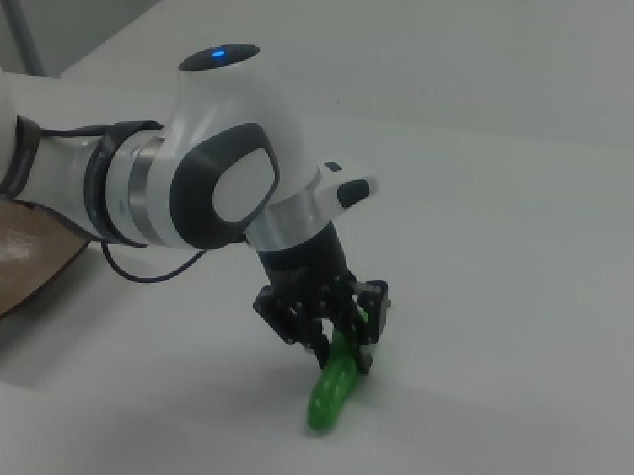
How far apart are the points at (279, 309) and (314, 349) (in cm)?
5.4
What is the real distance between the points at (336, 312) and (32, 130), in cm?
32.8
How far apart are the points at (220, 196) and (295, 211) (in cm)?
11.1
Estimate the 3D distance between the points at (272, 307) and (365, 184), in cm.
16.7
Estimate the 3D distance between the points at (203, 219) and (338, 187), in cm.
16.0
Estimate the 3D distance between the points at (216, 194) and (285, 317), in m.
0.258
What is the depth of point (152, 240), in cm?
80.9
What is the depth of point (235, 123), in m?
0.815
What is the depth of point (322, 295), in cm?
95.5
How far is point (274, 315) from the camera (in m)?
0.993
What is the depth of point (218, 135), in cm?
79.9
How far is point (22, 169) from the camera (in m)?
0.776
